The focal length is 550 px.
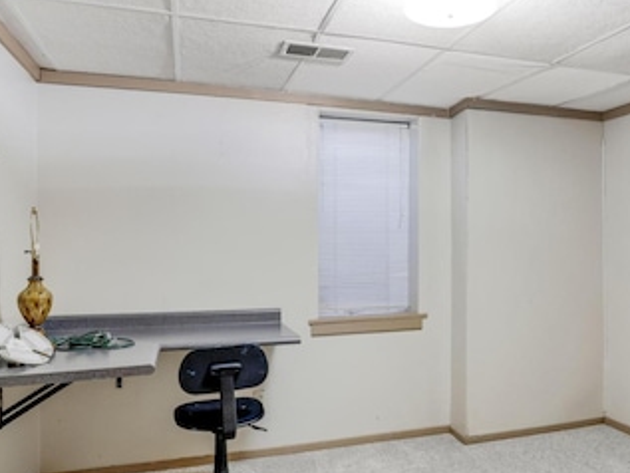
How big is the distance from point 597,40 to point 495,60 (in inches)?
20.9

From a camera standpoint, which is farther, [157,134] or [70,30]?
[157,134]

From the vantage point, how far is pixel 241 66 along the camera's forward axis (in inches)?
125

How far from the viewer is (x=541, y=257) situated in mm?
3803

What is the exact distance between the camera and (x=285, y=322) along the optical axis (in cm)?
367

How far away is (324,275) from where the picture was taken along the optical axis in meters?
3.83

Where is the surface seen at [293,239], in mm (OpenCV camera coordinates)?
(-121, 19, 3710)

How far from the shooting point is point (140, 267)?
351cm

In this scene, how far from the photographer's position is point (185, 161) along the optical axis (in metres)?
3.58

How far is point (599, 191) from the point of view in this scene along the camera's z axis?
3924 mm

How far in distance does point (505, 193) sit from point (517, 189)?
10cm

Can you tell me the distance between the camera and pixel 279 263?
3.69 m

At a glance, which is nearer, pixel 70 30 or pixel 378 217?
pixel 70 30

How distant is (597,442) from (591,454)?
0.80ft

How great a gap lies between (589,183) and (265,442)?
9.70 feet

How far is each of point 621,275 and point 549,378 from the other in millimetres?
925

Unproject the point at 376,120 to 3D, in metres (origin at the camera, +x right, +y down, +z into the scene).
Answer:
(0.47, -0.84, 3.94)

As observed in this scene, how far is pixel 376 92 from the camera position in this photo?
3571mm

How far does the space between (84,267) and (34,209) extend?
0.50 metres

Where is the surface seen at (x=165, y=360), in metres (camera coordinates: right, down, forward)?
(-0.89, 0.76, 3.53)
